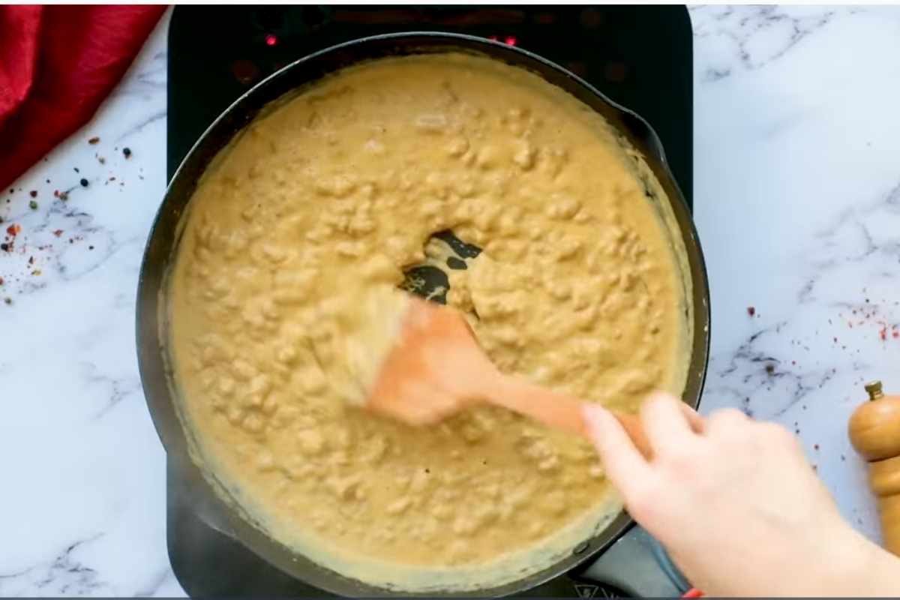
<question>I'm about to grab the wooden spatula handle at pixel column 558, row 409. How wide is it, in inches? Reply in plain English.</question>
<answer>For the wooden spatula handle at pixel column 558, row 409, the width is 0.6 in.</answer>
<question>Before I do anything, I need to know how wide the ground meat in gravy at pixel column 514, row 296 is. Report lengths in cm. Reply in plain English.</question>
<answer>From the image, the width of the ground meat in gravy at pixel column 514, row 296 is estimated at 27.8 cm.</answer>
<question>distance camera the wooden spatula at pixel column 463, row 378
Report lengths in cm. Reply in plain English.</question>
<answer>The camera is separated from the wooden spatula at pixel column 463, row 378 by 74.8 cm.</answer>
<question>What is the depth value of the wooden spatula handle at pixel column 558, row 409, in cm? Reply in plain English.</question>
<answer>The depth of the wooden spatula handle at pixel column 558, row 409 is 70.8 cm.</answer>
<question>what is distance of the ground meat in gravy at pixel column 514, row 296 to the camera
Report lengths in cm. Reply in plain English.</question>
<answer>The camera sees the ground meat in gravy at pixel column 514, row 296 at a depth of 79.6 cm.</answer>
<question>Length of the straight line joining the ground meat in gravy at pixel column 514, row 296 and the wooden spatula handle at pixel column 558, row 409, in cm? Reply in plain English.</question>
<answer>From the ground meat in gravy at pixel column 514, row 296 to the wooden spatula handle at pixel column 558, row 409 it is 10.4 cm.</answer>
